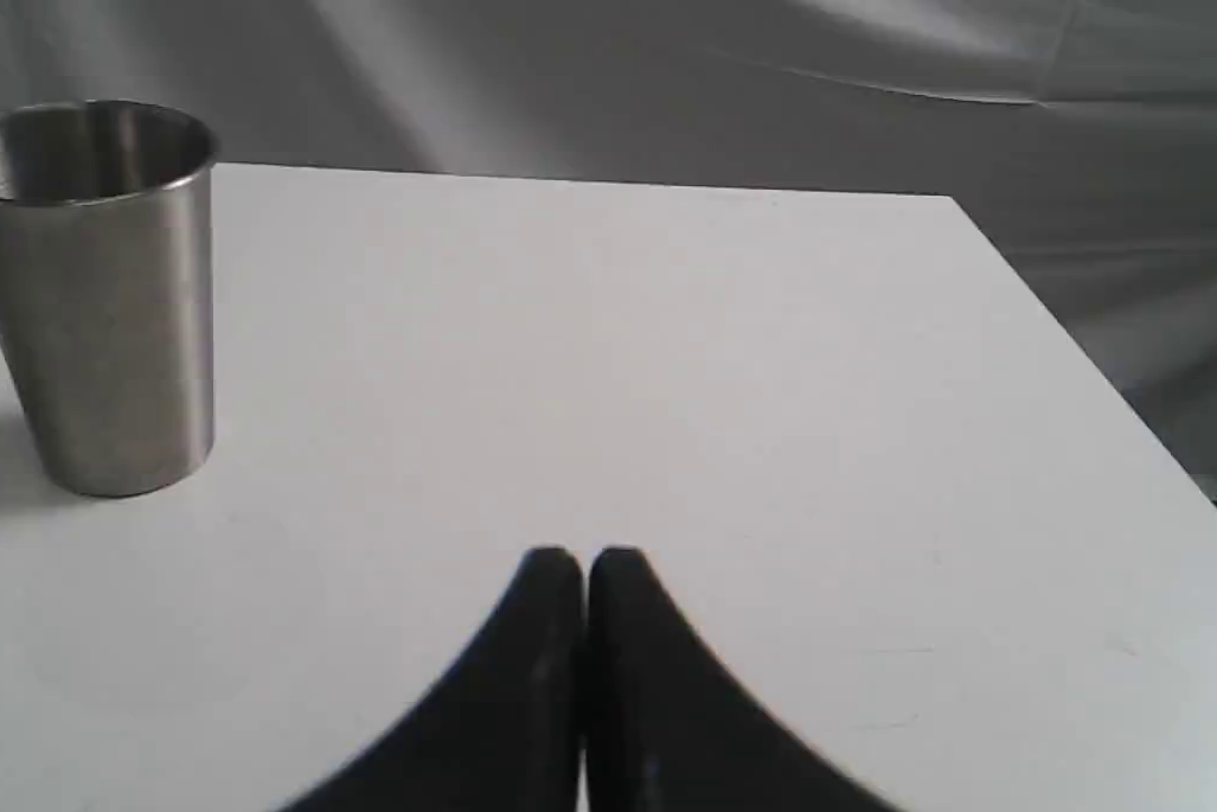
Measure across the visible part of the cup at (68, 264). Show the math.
Actual span ≈ 13.4 cm
Edges: (68, 103), (68, 488)
Apparent span = 488 - 103 = 385 px
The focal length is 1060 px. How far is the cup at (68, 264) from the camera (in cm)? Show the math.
Depth = focal length × actual span / apparent span = 1060 × 13.4 / 385 = 36.9 cm
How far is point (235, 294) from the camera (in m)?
0.51
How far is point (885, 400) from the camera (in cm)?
49.6
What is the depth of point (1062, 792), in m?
0.32
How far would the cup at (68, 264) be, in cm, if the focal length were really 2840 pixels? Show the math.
Depth = focal length × actual span / apparent span = 2840 × 13.4 / 385 = 98.8 cm
